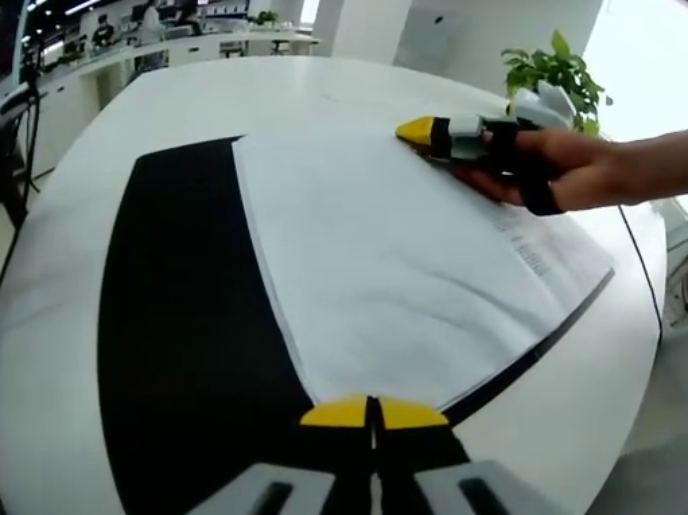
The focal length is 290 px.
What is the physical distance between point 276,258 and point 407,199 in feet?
0.399

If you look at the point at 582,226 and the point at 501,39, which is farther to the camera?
the point at 501,39

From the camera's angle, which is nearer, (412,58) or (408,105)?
(408,105)

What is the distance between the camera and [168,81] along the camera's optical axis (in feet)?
1.607

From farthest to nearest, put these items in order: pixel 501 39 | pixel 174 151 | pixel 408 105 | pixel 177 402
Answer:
1. pixel 501 39
2. pixel 408 105
3. pixel 174 151
4. pixel 177 402

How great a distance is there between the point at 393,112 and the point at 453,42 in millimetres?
2981

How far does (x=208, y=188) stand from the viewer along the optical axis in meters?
0.212

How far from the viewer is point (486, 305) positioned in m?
0.164

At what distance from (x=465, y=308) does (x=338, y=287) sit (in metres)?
0.078

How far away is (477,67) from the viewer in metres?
2.178

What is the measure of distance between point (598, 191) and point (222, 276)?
0.277 meters

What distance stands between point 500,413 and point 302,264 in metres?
0.145

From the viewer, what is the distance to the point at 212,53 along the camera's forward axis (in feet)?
4.972

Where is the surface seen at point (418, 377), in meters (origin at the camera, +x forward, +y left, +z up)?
(0.129, -0.036, -0.060)

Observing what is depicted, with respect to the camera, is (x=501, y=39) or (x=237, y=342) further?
(x=501, y=39)

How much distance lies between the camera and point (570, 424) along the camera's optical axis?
11.4 centimetres

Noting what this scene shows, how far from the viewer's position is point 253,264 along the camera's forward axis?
0.167 m

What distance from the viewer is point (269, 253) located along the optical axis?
6.82 inches

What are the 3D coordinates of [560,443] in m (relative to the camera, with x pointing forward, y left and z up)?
(0.106, -0.128, -0.113)

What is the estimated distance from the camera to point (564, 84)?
55.2cm

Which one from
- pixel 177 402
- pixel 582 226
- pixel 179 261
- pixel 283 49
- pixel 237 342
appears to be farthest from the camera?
pixel 283 49

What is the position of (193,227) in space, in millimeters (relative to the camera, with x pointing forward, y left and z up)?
(180, 107, 21)

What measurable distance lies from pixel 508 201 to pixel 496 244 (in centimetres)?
6.2
